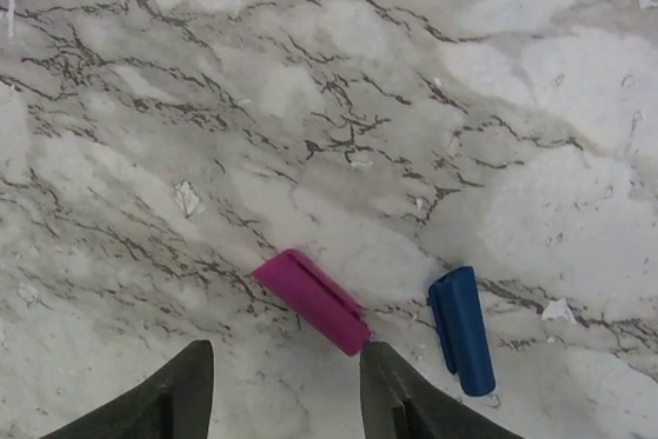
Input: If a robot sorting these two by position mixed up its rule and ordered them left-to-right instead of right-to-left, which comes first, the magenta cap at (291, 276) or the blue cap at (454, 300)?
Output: the magenta cap
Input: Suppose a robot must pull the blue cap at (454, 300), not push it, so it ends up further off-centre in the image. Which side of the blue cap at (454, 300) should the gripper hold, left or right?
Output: right
